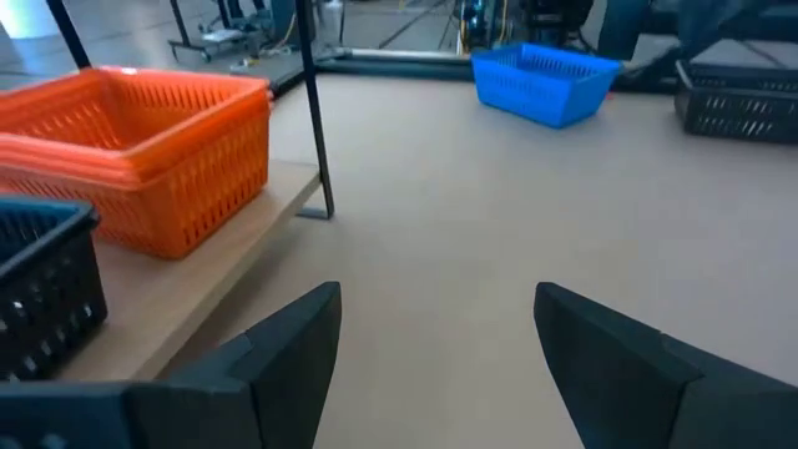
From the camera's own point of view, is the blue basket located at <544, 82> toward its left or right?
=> right
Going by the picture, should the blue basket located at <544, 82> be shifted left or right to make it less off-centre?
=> left
